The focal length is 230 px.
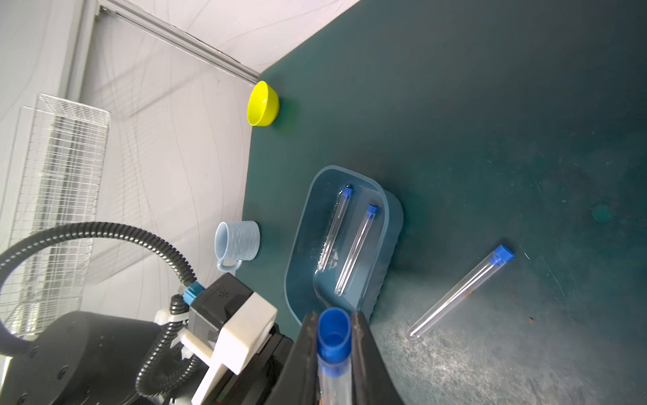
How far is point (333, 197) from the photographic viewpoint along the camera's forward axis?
1.370 feet

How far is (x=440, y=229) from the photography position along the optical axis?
0.30 meters

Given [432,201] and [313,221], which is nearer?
[432,201]

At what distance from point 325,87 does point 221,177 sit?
41.6 centimetres

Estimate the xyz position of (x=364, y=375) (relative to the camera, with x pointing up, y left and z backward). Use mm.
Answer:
(-48, -10, -65)

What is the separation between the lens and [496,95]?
271 mm

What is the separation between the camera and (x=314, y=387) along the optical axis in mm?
68

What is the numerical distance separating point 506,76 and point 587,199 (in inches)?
5.88

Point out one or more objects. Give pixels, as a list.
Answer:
- blue tray [385, 210]

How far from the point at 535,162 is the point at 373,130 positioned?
22.2cm

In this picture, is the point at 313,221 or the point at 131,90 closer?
the point at 313,221

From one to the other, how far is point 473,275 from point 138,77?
79.7 centimetres

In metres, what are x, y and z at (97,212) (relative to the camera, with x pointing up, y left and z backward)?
(-0.031, 0.533, -0.519)

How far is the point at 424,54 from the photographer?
34.5 cm

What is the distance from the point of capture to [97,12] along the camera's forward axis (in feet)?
1.63

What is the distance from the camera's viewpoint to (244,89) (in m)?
0.75

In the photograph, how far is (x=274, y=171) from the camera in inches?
24.11

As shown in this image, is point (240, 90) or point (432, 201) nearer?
point (432, 201)
